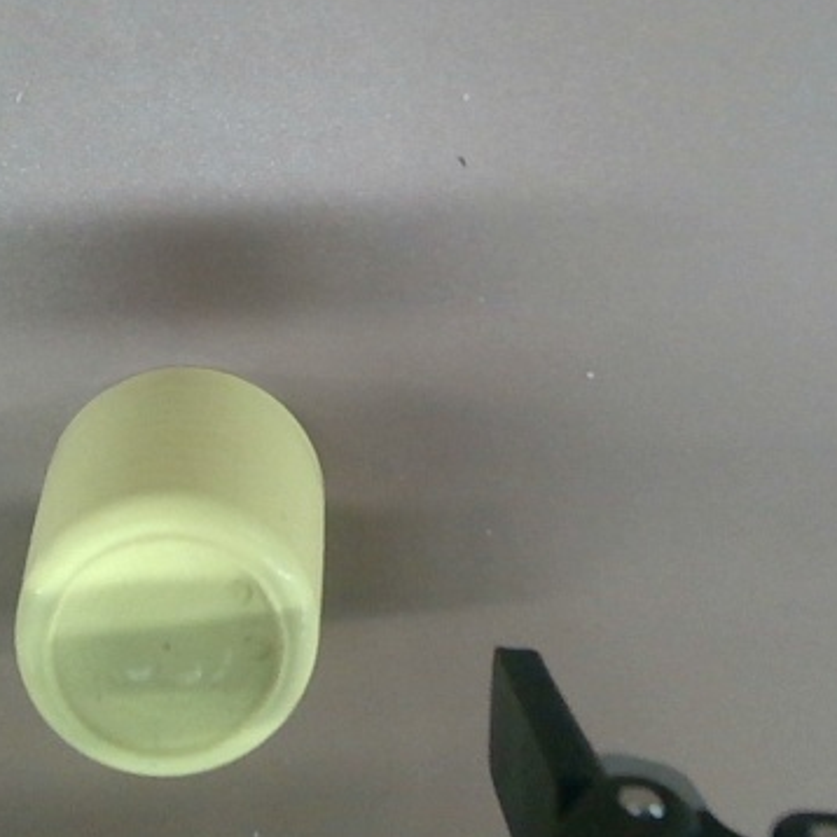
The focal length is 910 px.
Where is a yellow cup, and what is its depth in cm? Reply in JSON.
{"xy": [178, 571], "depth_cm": 16.5}
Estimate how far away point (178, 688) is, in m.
0.169
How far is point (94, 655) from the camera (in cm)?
16.6
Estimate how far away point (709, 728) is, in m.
0.272
